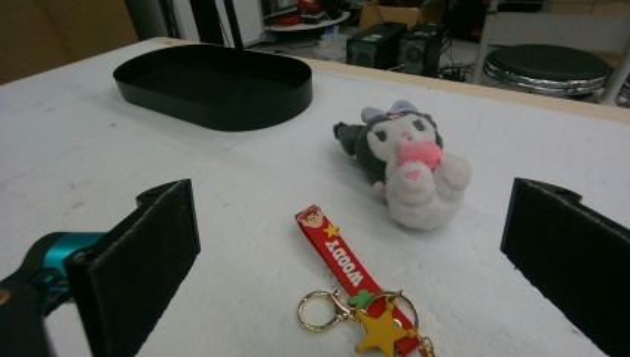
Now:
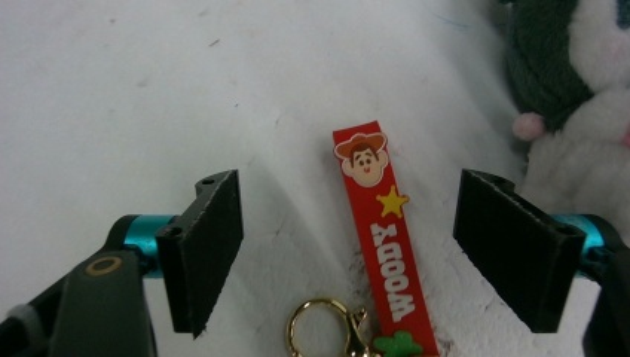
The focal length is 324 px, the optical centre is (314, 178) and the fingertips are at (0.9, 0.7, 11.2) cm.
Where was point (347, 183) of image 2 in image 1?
[307, 229]
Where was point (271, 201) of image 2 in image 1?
[272, 259]
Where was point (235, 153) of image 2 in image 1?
[246, 245]
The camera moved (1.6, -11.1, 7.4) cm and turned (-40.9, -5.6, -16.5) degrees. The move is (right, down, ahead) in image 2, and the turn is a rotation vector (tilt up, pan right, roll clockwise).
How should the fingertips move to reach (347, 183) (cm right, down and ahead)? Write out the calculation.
Same point in image 1: (307, 229)
Lens distortion: small
Without the rotation = (307, 229) rotated by (40.9, 5.6, 16.5) degrees = (363, -20)
Parallax in y = -20 - 183 = -203 px
Pixels from centre = -20 - 178 = -198 px
Depth = (focal length * move down - pixels from centre * move ahead) / parallax = (324 * (-11.1) - (-198) * 7.4) / (-203) = (-3596.4 - (-1465.2)) / (-203) = -2131.2 / (-203) = 10.5 cm
Right of the camera = (x - centre x) * depth / focal length = (347 - 314) * 10.5 / 324 = 1.1 cm
Down from the camera = (y - centre y) * depth / focal length = (183 - 178) * 10.5 / 324 = 0.2 cm
Offset = (right, down, depth) - fingertips = (1.1, 0.2, 10.5) - (0.9, 0.7, 11.2) = (0.2, -0.5, -0.7) cm
Would closing now pinch that exact spot? yes
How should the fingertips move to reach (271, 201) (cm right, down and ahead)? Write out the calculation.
Same point in image 1: (272, 259)
Lens distortion: small
Without the rotation = (272, 259) rotated by (40.9, 5.6, 16.5) degrees = (316, 5)
Parallax in y = 5 - 201 = -196 px
Pixels from centre = 5 - 178 = -173 px
Depth = (focal length * move down - pixels from centre * move ahead) / parallax = (324 * (-11.1) - (-173) * 7.4) / (-196) = (-3596.4 - (-1280.2)) / (-196) = -2316.2 / (-196) = 11.8 cm
Right of the camera = (x - centre x) * depth / focal length = (271 - 314) * 11.8 / 324 = -1.6 cm
Down from the camera = (y - centre y) * depth / focal length = (201 - 178) * 11.8 / 324 = 0.8 cm
Offset = (right, down, depth) - fingertips = (-1.6, 0.8, 11.8) - (0.9, 0.7, 11.2) = (-2.5, 0.1, 0.6) cm
Would closing now pinch that exact spot? maybe
